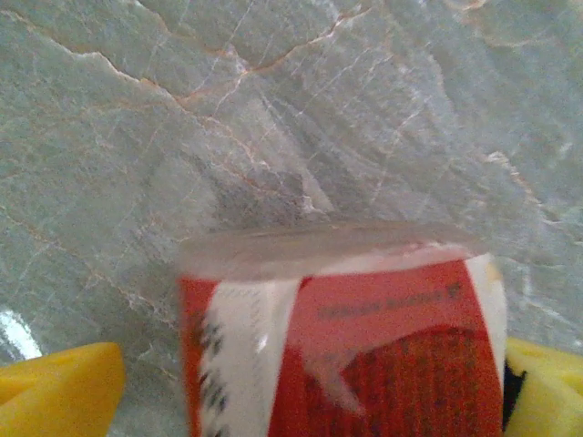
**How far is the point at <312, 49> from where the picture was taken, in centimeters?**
11.5

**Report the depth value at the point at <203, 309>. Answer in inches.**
2.3

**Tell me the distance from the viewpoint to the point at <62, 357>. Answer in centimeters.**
8.3

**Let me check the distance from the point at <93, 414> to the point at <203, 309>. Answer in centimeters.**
5.1

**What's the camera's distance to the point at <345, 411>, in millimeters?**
55

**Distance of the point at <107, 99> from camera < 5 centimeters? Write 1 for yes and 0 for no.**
0

